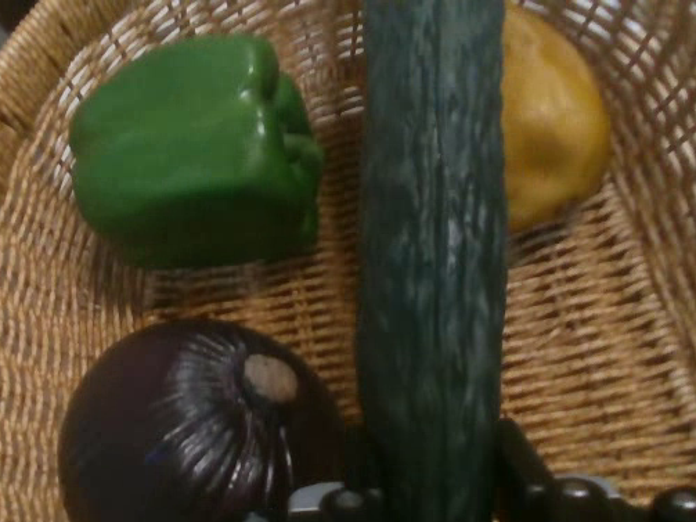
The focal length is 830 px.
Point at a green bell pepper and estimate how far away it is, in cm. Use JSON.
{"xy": [197, 173], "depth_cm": 26.2}
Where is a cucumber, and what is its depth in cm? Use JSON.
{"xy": [433, 194], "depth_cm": 16.1}
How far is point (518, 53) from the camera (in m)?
0.25
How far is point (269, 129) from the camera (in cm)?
26.0
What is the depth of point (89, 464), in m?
0.21
